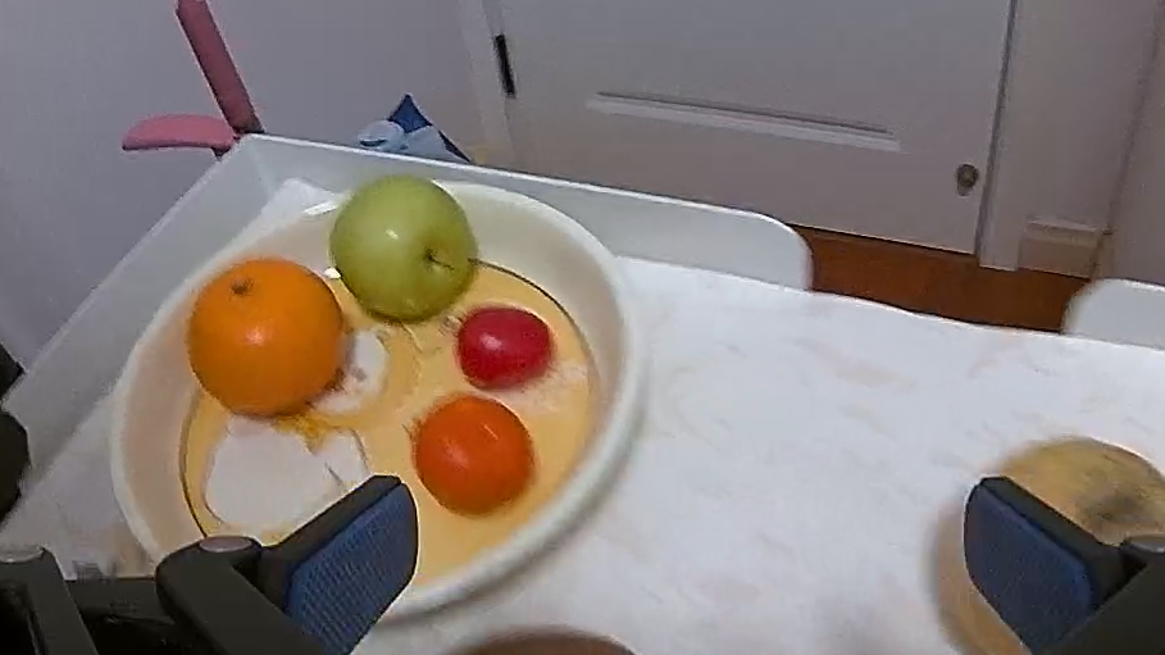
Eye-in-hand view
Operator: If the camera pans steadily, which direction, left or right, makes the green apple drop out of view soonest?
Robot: Right
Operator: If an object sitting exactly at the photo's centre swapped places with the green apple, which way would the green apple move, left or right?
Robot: Right
